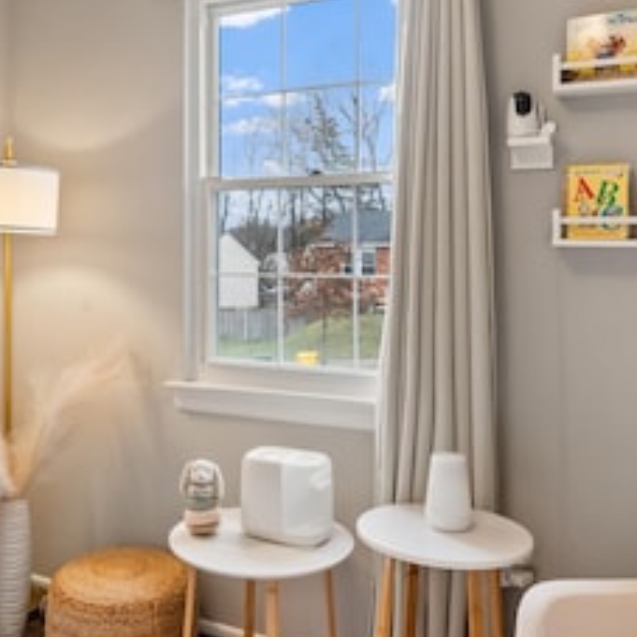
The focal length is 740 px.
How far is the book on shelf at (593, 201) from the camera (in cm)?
192.0
